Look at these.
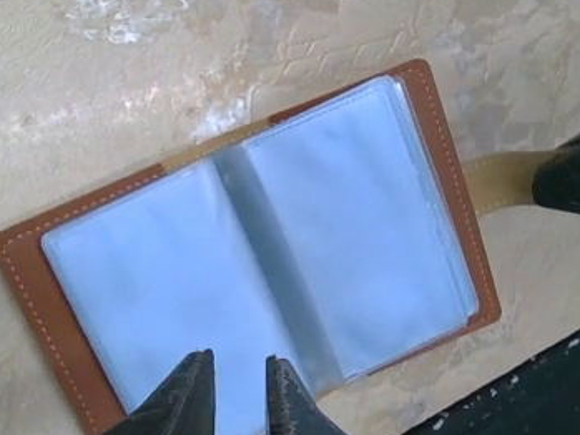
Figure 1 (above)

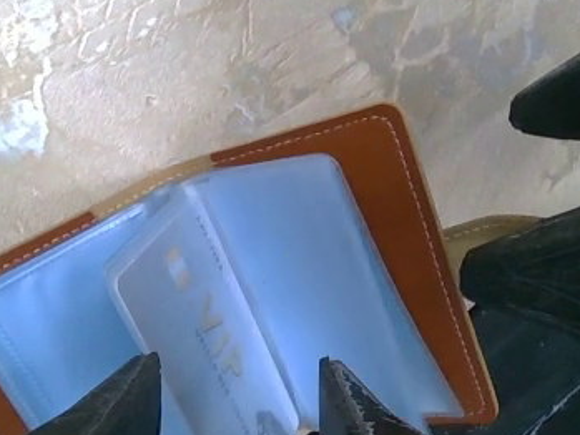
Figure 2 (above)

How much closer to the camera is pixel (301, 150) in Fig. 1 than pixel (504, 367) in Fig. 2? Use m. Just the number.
0.040
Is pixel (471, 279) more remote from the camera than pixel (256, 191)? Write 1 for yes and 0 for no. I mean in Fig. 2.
0
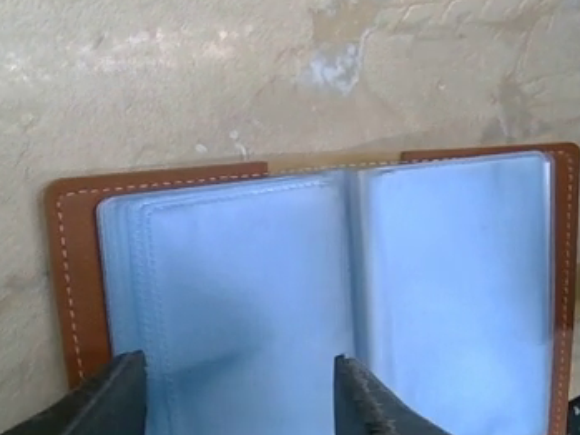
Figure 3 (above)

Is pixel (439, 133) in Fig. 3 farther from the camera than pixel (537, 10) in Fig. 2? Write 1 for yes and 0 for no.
0
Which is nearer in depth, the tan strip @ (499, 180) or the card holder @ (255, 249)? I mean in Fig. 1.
card holder
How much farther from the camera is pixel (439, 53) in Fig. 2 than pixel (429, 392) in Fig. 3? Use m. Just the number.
0.043
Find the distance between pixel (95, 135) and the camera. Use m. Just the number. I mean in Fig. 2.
0.188
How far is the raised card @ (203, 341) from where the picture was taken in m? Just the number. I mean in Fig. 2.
0.171
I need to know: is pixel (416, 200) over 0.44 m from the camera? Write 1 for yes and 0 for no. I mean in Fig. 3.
0
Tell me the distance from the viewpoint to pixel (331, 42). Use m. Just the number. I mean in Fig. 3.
0.185
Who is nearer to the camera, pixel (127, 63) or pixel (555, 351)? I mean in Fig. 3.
pixel (127, 63)
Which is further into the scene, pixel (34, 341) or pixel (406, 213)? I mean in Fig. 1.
pixel (406, 213)
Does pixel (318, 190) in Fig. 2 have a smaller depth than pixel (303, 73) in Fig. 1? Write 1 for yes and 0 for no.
1
